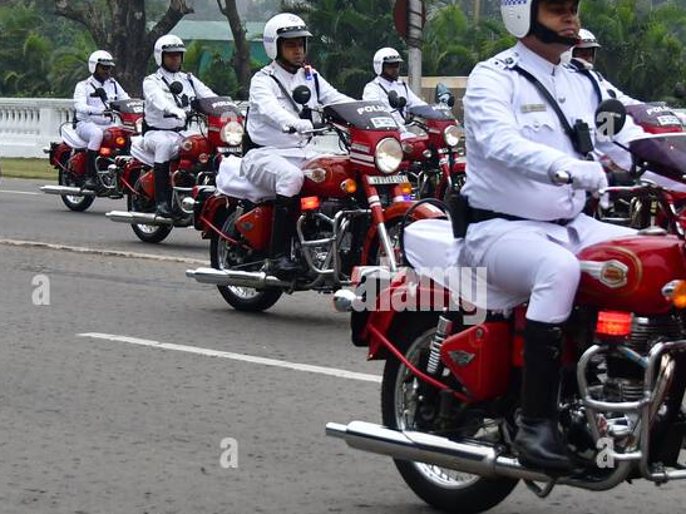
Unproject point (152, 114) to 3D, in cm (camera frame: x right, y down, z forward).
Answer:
(-203, -152, 2182)

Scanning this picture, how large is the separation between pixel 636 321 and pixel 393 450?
4.05 ft

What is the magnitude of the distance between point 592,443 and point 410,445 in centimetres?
84

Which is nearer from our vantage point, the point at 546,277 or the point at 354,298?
the point at 546,277

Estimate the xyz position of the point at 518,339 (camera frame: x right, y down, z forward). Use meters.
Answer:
(0.64, 0.30, 7.31)

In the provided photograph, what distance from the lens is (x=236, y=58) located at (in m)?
43.9

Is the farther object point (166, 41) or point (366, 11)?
point (366, 11)

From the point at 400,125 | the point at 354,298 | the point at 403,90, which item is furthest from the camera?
the point at 403,90

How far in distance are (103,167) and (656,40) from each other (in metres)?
15.8

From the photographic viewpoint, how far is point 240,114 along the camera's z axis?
18139 mm

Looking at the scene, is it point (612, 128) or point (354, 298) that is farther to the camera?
point (354, 298)

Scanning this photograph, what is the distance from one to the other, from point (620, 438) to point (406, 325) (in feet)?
4.44

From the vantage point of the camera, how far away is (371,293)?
8003 mm

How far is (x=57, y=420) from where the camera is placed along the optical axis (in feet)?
31.8

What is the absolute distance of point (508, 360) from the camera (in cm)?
732

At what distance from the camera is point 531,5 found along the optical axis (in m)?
7.25

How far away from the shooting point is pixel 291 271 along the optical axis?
1402cm

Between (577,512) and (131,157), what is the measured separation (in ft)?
51.9

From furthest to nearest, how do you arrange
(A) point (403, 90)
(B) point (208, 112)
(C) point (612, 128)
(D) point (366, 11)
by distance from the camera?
(D) point (366, 11), (A) point (403, 90), (B) point (208, 112), (C) point (612, 128)

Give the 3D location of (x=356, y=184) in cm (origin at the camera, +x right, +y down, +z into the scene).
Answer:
(10, -49, 1387)

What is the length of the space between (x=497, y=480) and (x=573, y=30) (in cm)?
170

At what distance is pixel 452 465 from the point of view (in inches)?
289

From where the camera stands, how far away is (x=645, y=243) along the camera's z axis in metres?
6.72
